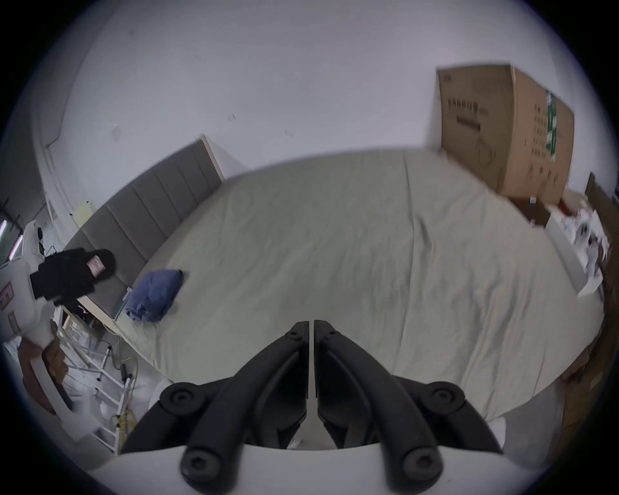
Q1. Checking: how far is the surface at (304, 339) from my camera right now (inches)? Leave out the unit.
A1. 3.5

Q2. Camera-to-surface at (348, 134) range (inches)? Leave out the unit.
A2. 35.8

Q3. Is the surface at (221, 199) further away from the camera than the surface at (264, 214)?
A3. yes

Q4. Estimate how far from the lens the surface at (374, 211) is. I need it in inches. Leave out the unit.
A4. 19.2

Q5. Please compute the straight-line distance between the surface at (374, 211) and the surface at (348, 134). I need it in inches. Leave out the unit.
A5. 27.3

